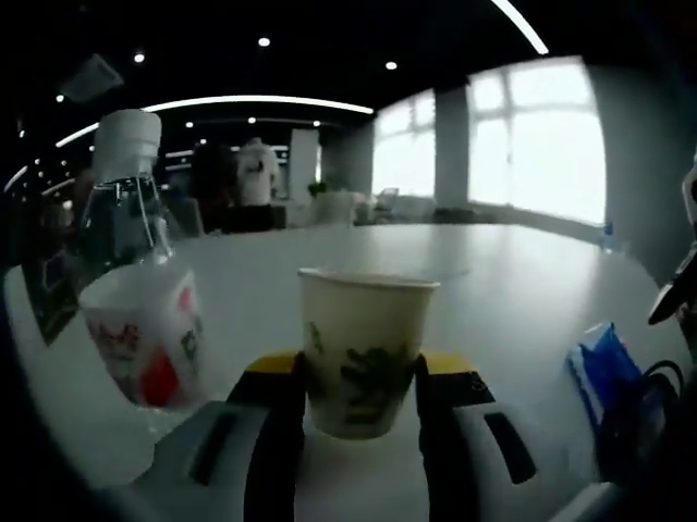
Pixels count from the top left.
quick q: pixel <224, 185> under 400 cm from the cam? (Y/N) Y.
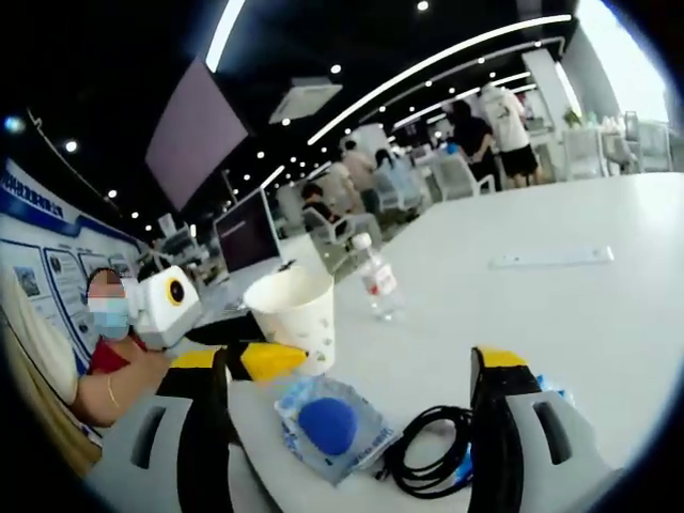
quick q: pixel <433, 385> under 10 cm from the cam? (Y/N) N.
